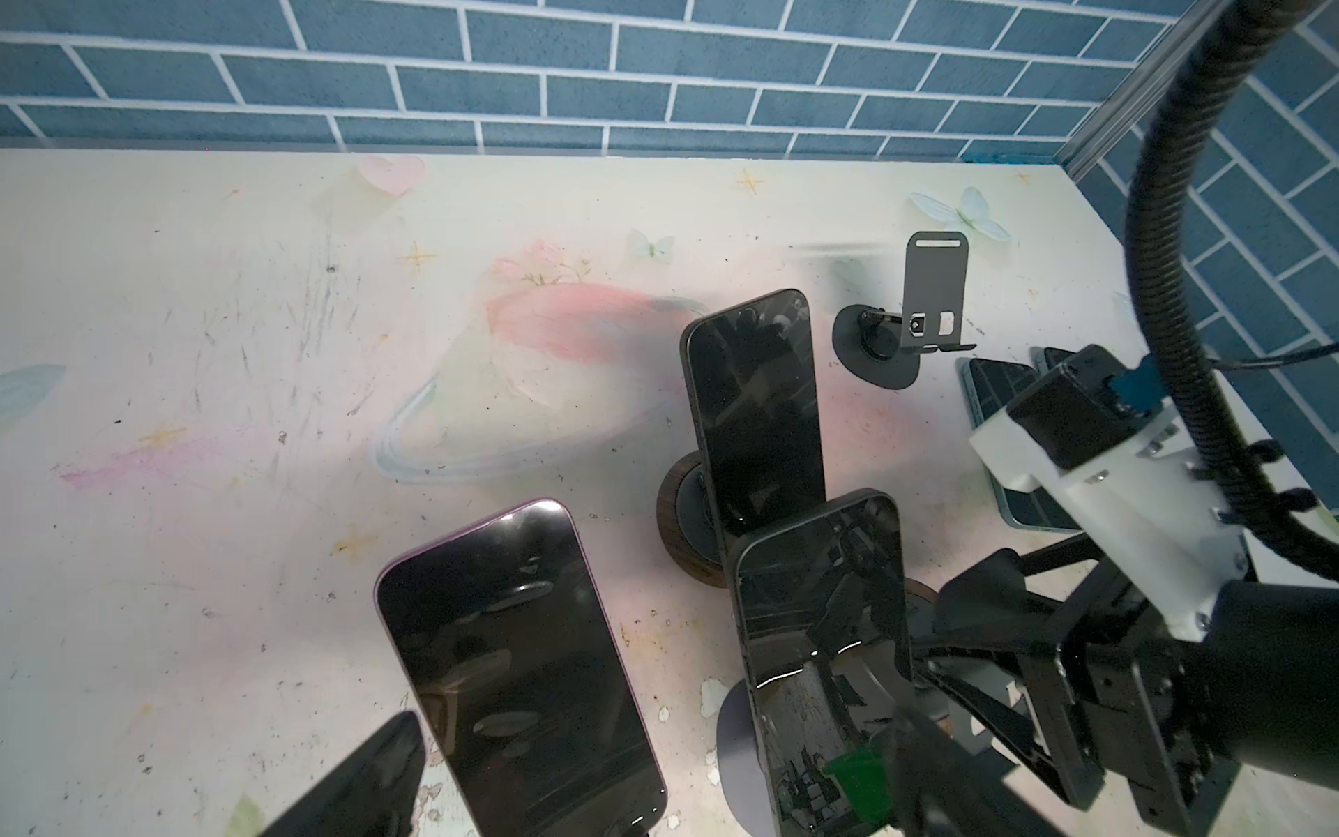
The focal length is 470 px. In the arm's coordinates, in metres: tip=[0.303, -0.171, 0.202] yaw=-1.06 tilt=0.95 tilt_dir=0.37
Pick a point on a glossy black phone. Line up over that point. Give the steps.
Glossy black phone: pixel (746, 350)
Going straight down, the gripper lands at: (596, 722)
Error right in the image ≈ 0.062 m
Error up in the image ≈ 0.147 m
Image right, in the arm's axes = (cos(yaw), sin(yaw)) = (cos(-1.06), sin(-1.06)) = (0.489, -0.872)
Image up, in the arm's axes = (-sin(yaw), cos(yaw)) = (0.872, 0.489)
Move = error right · image right + error up · image up = 0.062 · (0.489, -0.872) + 0.147 · (0.872, 0.489) = (0.159, 0.018) m
New position = tip + move = (0.303, -0.171) + (0.159, 0.018) = (0.462, -0.153) m
Distance to move = √(0.159² + 0.018²) = 0.160 m
Lined up before moving (within 0.02 m)? 0.160 ≥ 0.02, so no
